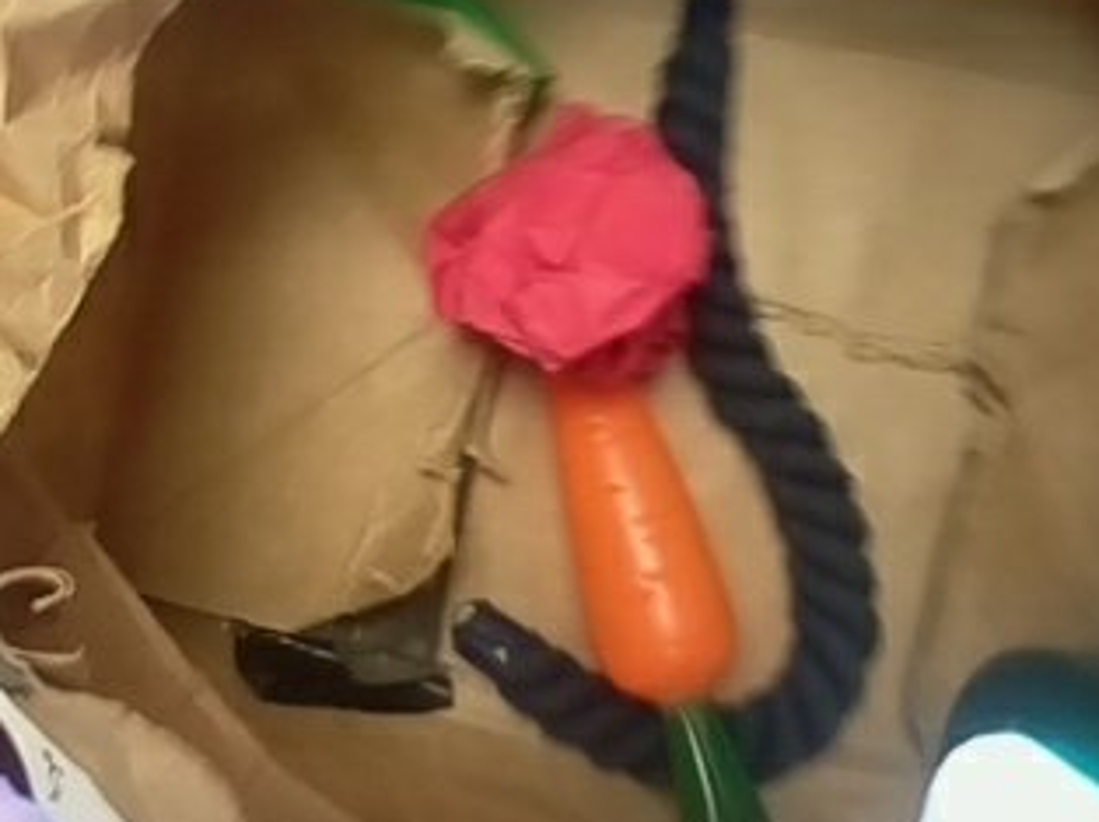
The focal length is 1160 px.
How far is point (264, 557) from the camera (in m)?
0.25
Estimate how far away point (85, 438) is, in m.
0.26
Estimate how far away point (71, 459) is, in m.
0.25
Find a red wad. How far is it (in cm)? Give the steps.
Location: (575, 246)
Endpoints: (518, 354), (642, 123)
Apparent size = sqrt((642 - 518)^2 + (354 - 123)^2) = 262 px
Actual size ≈ 4.8 cm
Distance from the camera = focal length * actual size / apparent size = 1160 * 4.8 / 262 = 21.3 cm
